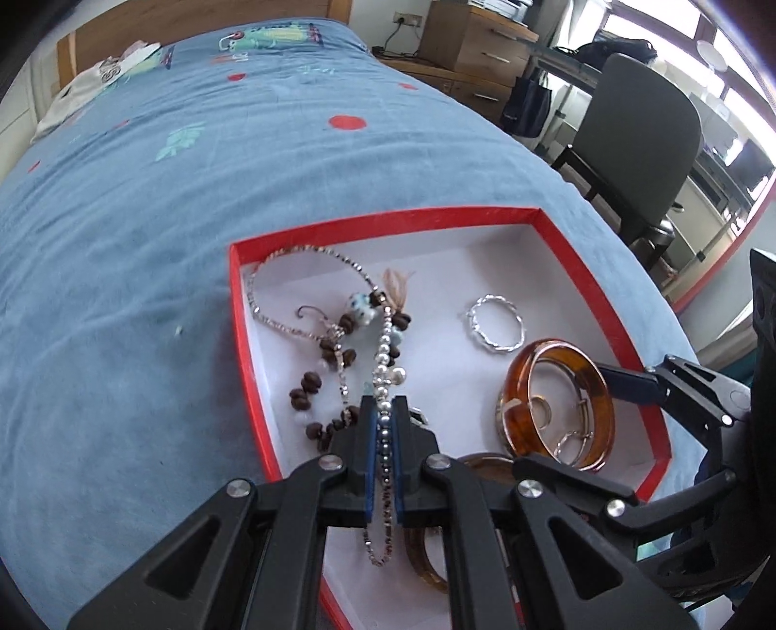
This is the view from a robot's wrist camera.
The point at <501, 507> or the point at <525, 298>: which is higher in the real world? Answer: point at <501, 507>
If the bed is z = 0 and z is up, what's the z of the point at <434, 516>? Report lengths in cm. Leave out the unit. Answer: 5.0
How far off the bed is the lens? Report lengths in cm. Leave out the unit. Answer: 12.8
